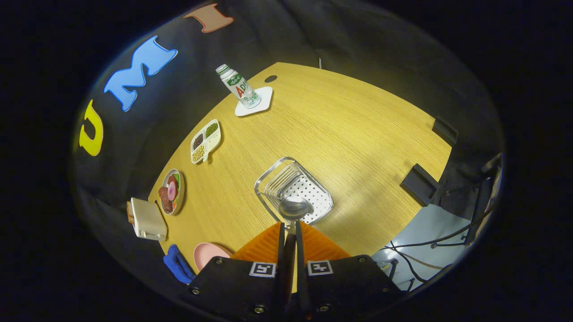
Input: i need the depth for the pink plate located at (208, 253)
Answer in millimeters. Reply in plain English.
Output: The z-distance from the camera to the pink plate located at (208, 253) is 285 mm.
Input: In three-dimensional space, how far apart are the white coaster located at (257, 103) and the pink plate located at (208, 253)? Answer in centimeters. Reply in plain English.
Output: Going straight from the white coaster located at (257, 103) to the pink plate located at (208, 253) covers 56.9 cm.
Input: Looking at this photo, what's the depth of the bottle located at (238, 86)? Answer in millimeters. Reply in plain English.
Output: The bottle located at (238, 86) sits 380 mm from the camera.
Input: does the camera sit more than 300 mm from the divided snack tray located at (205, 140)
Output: Yes
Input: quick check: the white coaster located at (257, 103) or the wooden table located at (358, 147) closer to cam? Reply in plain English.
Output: Checking the white coaster located at (257, 103) against the wooden table located at (358, 147), the one with less depth is the wooden table.
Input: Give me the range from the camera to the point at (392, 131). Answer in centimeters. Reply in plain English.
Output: The depth of the point at (392, 131) is 26.7 cm.
